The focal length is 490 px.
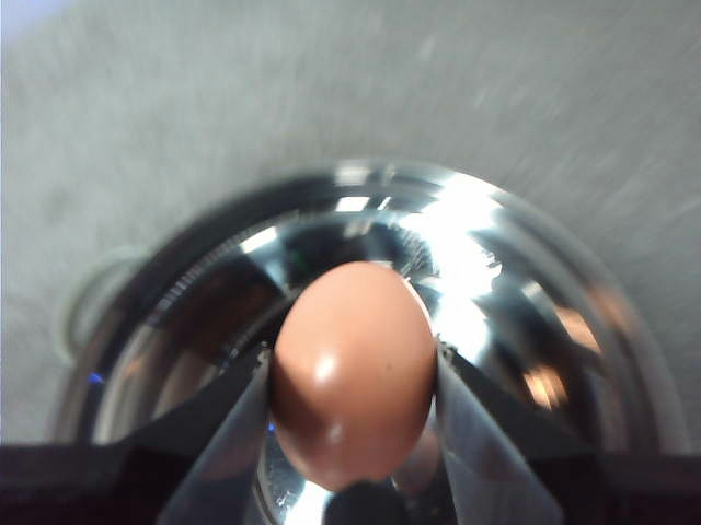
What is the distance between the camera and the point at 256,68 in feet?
1.584

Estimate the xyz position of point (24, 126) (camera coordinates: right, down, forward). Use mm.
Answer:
(-338, -136, 499)

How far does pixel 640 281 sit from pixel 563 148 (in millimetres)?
118

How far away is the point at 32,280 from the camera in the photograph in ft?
1.348

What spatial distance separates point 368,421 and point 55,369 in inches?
13.86

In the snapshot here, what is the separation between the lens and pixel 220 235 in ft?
0.804

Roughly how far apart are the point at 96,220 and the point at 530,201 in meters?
0.358

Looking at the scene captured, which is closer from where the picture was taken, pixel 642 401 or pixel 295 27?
pixel 642 401

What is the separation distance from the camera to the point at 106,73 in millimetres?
516

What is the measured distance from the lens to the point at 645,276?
327 millimetres

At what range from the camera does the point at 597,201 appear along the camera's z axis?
1.170 feet

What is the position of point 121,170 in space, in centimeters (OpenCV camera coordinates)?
(-21.6, -8.2, 45.0)

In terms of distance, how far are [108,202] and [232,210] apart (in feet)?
0.811

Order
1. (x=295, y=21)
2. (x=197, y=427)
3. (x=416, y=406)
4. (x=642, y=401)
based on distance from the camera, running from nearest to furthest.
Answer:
(x=197, y=427) → (x=416, y=406) → (x=642, y=401) → (x=295, y=21)

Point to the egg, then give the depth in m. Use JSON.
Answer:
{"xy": [353, 371], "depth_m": 0.109}

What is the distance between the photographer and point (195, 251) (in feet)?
0.800

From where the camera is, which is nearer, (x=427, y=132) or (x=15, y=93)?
(x=427, y=132)

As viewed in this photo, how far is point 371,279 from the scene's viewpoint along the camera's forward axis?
0.126 metres

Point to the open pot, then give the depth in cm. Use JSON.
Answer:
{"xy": [516, 283], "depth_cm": 21.8}
